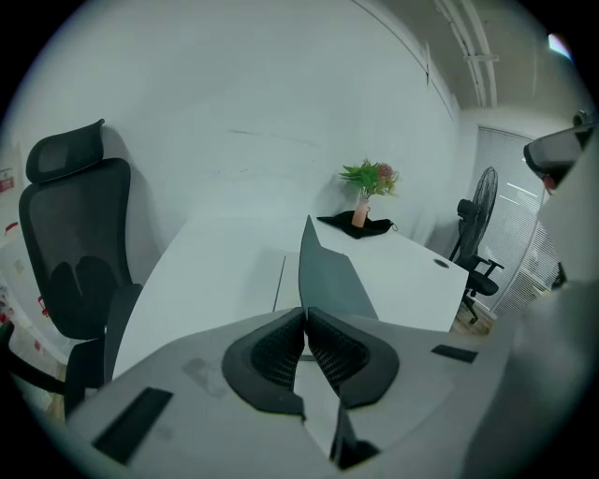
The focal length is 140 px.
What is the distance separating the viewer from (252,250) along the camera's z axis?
31.3 centimetres

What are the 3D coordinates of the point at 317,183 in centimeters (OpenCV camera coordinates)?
(6.6, -23.8, 57.5)

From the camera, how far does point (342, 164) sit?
0.579 meters

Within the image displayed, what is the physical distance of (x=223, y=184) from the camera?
42.2 cm

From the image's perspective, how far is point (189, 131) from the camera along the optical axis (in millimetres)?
299

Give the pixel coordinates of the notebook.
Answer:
(332,277)

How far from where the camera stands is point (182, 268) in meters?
0.216

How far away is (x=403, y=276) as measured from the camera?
0.957 feet

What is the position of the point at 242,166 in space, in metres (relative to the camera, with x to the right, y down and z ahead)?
(-0.198, -0.249, 0.425)

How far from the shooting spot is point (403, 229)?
3.626 ft

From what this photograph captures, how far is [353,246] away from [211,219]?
482mm

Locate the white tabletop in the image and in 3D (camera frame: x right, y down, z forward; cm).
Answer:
[205,271], at (-17.2, 5.7, 22.1)

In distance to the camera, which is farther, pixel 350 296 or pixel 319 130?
pixel 319 130

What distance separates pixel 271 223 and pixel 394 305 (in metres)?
0.426

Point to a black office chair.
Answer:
(70, 248)

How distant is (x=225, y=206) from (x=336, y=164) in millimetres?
485

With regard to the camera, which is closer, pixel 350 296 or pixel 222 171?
pixel 350 296

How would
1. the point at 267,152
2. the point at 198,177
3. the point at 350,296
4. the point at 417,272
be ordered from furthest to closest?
the point at 267,152
the point at 198,177
the point at 417,272
the point at 350,296

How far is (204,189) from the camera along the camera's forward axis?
1.313 ft

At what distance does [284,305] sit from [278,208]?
0.430 meters
